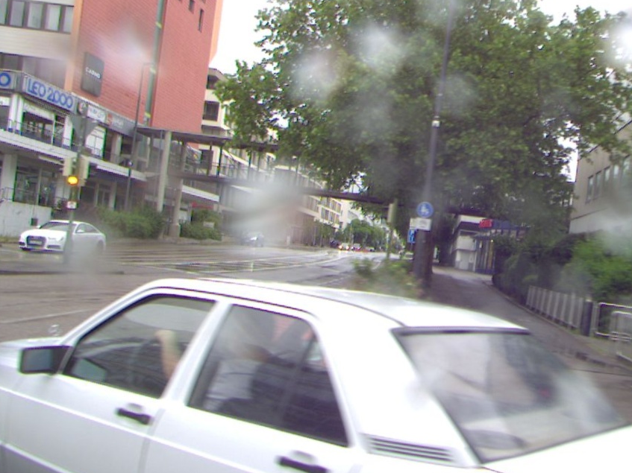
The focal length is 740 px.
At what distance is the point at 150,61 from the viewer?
6601 cm

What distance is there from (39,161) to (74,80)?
21.3 ft

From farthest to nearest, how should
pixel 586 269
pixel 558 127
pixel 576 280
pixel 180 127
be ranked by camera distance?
pixel 180 127 > pixel 558 127 > pixel 576 280 > pixel 586 269

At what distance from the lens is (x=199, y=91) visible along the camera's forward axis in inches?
3052

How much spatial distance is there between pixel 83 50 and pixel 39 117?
6.80m

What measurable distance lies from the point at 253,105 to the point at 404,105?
7.02 meters

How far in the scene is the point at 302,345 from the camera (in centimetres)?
309

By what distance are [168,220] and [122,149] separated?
1044 centimetres

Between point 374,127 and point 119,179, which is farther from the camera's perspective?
point 119,179

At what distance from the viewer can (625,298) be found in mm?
17917

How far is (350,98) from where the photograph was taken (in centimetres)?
2371

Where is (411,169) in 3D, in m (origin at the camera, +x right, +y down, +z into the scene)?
(3.58, -2.39, 27.25)

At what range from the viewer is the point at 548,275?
26.8 metres

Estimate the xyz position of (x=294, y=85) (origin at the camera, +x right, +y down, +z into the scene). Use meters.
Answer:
(-0.64, -5.21, 27.29)

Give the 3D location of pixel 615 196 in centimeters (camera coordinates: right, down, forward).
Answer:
(1801, -240, 4207)

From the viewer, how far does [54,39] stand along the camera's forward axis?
5568 cm

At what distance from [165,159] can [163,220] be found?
4.77m

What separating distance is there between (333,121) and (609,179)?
25.7 metres

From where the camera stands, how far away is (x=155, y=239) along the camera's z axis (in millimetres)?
60674

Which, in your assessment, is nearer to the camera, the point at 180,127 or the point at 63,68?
the point at 63,68

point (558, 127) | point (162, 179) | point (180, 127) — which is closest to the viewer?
point (558, 127)

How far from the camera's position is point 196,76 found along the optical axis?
250 ft

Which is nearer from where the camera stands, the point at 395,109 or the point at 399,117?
the point at 395,109
